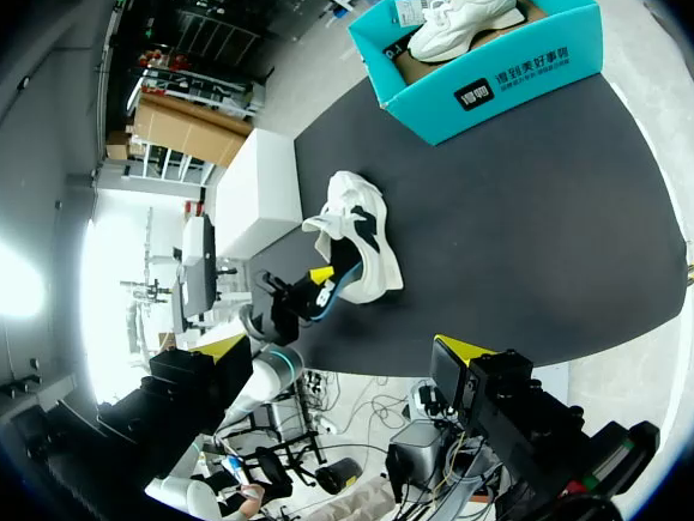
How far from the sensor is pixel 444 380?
0.091m

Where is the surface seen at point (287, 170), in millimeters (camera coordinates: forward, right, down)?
(698, -176, -263)

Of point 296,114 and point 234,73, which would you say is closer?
point 296,114

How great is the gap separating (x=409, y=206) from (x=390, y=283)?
0.147 m

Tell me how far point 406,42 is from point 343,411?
2008 mm

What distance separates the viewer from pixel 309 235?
0.673m

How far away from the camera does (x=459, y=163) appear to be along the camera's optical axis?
1.261 feet

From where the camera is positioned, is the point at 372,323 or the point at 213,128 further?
the point at 213,128

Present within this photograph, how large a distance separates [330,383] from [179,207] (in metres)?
4.328

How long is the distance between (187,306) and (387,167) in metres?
2.257

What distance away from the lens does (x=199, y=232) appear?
1.614m

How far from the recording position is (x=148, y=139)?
2441 millimetres

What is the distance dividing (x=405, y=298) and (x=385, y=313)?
0.184 ft

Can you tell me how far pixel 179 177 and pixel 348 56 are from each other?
13.143 ft

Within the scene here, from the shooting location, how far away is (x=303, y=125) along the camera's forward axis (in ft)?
6.944

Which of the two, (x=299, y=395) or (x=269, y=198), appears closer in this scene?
(x=269, y=198)

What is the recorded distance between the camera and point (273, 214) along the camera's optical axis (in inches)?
24.63

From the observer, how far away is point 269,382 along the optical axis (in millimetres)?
422

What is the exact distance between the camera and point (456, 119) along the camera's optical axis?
0.339 metres

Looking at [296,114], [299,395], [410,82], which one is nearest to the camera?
[410,82]

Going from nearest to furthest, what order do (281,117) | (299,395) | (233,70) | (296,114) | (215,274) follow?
(215,274), (299,395), (296,114), (281,117), (233,70)

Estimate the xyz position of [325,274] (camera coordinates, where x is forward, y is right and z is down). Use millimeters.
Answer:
(442, -38, 25)

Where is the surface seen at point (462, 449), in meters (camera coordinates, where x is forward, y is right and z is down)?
(0.835, 0.530, 0.879)
